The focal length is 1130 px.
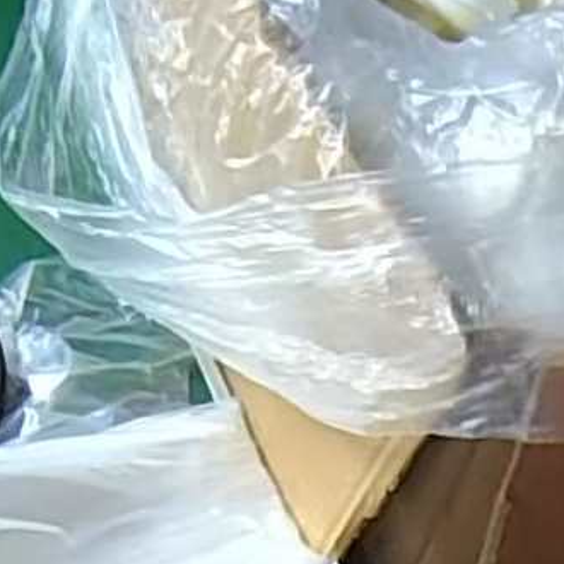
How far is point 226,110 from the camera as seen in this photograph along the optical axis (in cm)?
56.9

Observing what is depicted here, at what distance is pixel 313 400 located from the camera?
48.0 cm

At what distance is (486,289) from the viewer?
1.438ft

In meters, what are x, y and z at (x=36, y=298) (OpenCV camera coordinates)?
(-0.139, 0.009, 0.631)

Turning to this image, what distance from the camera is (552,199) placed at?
444 millimetres

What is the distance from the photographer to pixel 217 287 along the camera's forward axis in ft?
1.627

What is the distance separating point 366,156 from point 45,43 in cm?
29.3

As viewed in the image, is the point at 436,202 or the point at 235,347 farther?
the point at 235,347

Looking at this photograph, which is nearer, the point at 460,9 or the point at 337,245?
the point at 337,245

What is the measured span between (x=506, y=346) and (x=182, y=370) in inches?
9.01

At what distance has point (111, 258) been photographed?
0.537m

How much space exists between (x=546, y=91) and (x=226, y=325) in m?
0.168

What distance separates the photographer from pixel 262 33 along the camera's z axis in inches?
22.12

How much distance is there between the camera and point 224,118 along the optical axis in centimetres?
56.8

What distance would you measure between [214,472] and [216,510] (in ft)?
0.064

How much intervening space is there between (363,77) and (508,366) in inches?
6.40

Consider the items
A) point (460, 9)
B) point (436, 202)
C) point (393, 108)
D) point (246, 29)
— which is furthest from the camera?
point (460, 9)

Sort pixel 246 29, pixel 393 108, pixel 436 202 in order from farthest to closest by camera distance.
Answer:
pixel 246 29 > pixel 393 108 > pixel 436 202

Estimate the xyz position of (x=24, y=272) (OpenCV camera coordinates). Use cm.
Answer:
(-14.8, -0.6, 64.2)

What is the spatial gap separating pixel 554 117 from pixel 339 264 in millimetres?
103

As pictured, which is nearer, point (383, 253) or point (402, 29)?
point (383, 253)

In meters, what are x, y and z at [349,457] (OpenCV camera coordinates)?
(0.030, 0.078, 0.510)

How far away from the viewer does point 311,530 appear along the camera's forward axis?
0.547 meters
